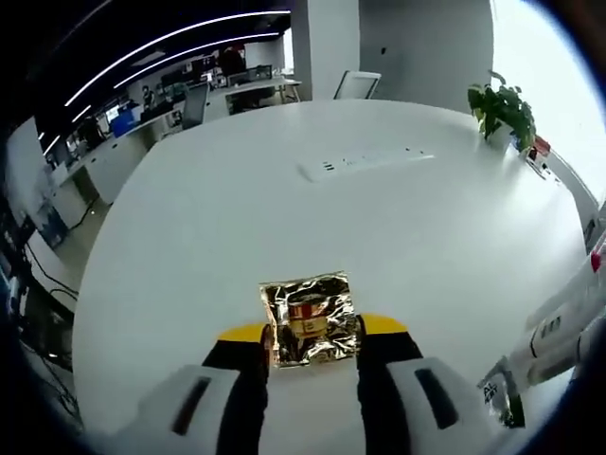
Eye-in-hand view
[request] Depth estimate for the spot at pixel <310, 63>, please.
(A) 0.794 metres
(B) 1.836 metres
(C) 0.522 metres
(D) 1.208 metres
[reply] B
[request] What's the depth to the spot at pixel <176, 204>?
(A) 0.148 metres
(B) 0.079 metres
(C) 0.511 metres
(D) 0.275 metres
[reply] D
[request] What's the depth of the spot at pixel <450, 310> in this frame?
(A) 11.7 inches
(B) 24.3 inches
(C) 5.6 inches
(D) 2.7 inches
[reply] C
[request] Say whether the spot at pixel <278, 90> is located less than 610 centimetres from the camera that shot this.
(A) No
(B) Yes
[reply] B
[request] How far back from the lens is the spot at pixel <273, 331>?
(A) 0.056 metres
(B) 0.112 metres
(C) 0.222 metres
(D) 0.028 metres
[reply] B
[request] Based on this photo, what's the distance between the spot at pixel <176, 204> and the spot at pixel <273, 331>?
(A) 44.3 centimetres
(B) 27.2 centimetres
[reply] B
